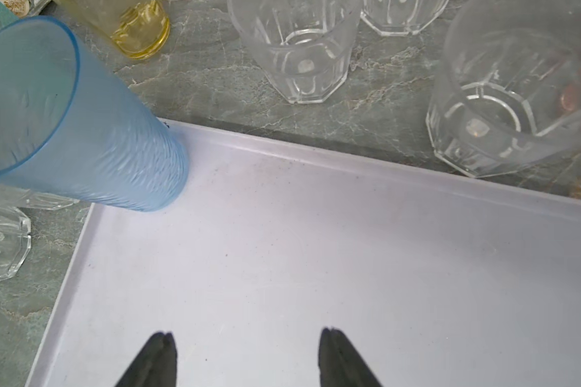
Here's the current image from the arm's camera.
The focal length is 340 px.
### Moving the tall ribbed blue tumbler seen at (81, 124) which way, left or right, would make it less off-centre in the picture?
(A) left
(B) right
(B) right

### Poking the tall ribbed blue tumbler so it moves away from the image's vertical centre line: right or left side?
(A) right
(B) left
(A) right

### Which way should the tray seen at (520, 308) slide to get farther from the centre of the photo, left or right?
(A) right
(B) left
(A) right

